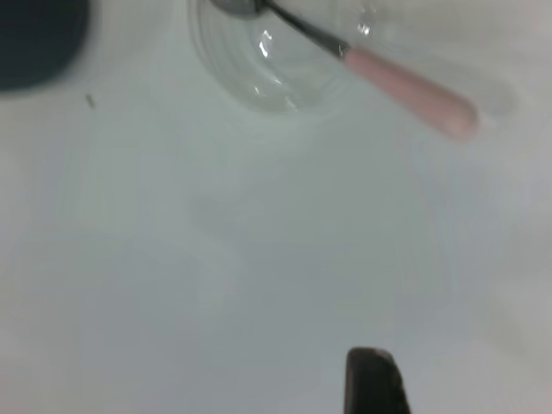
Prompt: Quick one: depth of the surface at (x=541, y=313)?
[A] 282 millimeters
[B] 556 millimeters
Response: A

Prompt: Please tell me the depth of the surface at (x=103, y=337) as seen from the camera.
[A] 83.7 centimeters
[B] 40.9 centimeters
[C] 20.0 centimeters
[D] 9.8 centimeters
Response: B

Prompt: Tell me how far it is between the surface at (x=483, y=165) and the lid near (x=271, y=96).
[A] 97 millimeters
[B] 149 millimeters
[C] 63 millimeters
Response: A

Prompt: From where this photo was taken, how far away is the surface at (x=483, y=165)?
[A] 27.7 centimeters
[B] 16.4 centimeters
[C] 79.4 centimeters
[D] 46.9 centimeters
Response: A

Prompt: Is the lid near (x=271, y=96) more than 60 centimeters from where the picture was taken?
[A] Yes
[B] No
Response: B

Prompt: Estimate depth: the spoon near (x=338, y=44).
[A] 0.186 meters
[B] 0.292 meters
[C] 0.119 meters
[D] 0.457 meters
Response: B

